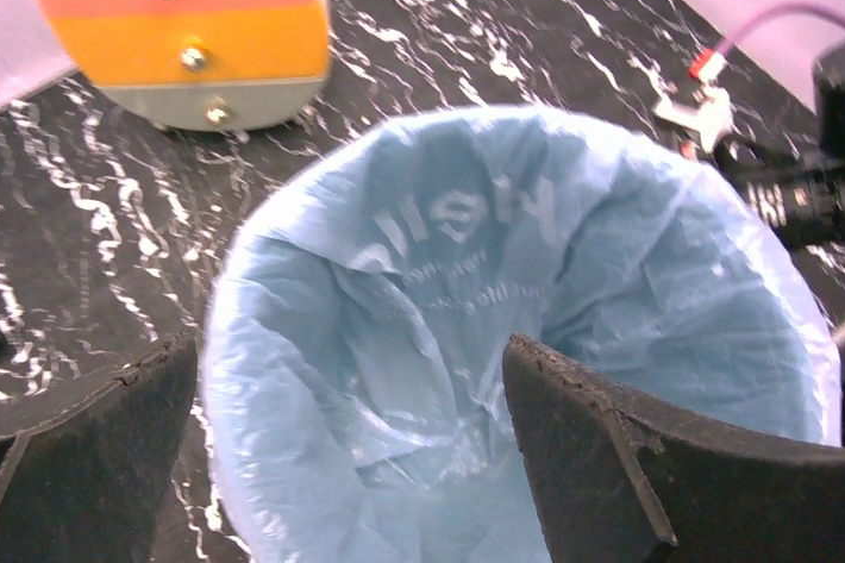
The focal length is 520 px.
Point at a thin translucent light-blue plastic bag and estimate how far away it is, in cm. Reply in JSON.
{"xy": [500, 220], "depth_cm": 31.2}
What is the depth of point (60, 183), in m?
0.554
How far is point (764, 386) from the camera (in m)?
0.219
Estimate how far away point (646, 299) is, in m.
0.273
